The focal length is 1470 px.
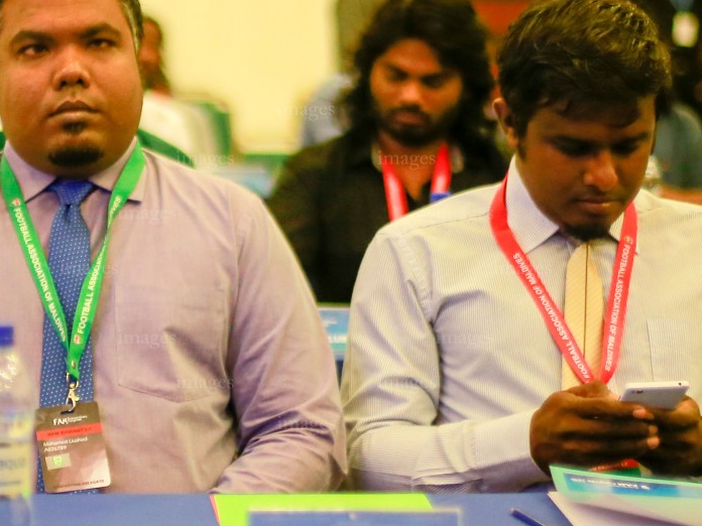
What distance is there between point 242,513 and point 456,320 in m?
0.56

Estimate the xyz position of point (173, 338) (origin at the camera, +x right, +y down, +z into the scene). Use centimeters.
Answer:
(-24, 10, 196)

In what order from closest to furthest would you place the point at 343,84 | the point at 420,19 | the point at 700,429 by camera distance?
the point at 700,429
the point at 420,19
the point at 343,84

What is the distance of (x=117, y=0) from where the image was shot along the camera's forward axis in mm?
2037

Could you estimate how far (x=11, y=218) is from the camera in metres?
1.97

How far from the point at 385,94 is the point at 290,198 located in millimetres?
299

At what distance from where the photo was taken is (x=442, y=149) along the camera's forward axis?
3.12m

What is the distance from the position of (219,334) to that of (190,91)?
8.18 m

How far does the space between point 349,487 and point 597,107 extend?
0.62 m

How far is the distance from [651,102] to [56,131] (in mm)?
779

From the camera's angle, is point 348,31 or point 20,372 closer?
point 20,372

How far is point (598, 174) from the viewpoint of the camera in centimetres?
189

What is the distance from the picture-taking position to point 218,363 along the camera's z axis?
2.01 meters

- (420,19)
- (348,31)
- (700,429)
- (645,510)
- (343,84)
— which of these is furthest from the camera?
(348,31)

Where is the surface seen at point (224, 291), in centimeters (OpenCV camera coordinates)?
(-17, 4, 200)

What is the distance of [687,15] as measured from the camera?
816cm

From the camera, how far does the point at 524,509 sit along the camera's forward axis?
157cm

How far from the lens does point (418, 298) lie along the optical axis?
6.56ft

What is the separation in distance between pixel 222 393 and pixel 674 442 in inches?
24.6

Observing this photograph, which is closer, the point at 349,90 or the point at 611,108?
the point at 611,108

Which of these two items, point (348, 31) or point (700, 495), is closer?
point (700, 495)

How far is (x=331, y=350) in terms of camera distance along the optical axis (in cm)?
205

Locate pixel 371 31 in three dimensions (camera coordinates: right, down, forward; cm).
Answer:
(4, -49, 314)
